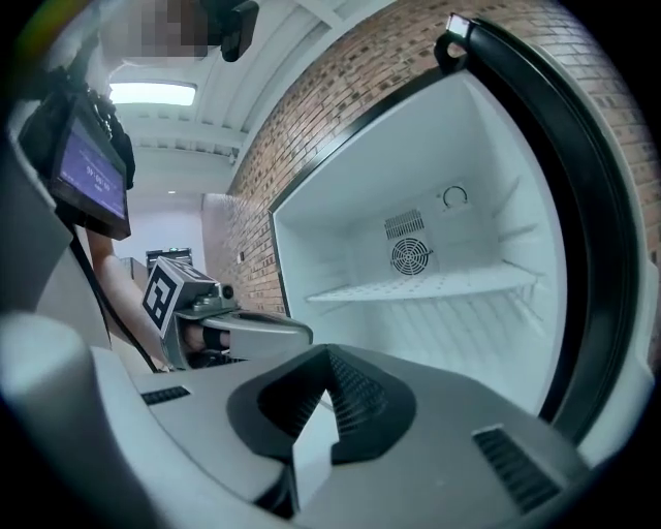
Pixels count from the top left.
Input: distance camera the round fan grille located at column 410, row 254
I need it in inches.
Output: 12.4 in
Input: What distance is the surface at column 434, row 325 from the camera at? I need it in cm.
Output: 29.1 cm
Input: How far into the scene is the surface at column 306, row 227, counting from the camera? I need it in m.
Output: 0.362 m
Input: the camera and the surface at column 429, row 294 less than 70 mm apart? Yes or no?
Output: No
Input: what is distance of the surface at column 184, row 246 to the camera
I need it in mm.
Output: 3571 mm
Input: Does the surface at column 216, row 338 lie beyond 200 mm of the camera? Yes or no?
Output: No
